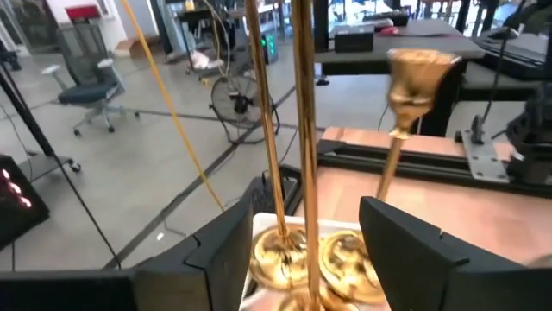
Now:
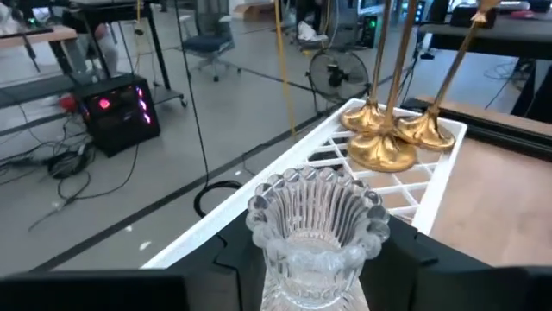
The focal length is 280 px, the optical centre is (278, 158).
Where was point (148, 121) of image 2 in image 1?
[29, 204]
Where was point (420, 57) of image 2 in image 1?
[316, 84]
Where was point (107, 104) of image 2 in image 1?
out of view
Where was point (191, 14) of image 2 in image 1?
[61, 62]
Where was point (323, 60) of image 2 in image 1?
[224, 89]
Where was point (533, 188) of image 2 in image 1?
[465, 230]
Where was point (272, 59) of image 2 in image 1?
[172, 94]
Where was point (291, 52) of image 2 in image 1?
[189, 84]
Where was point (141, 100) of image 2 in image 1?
[10, 183]
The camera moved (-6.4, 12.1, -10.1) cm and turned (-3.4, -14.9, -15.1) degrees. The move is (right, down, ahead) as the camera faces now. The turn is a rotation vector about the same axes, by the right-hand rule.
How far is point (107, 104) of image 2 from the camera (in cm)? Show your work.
In image 1: out of view, so can't triangulate
Estimated depth ~ 200.8 cm
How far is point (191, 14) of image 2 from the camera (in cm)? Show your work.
In image 1: (61, 62)
Lens distortion: small
Without the rotation = (61, 62) rotated by (3.4, 14.9, 15.1) degrees = (185, 19)
Parallax in x = 185 - 191 = -6 px, too small to triangulate
Estimated depth ~ 358.3 cm
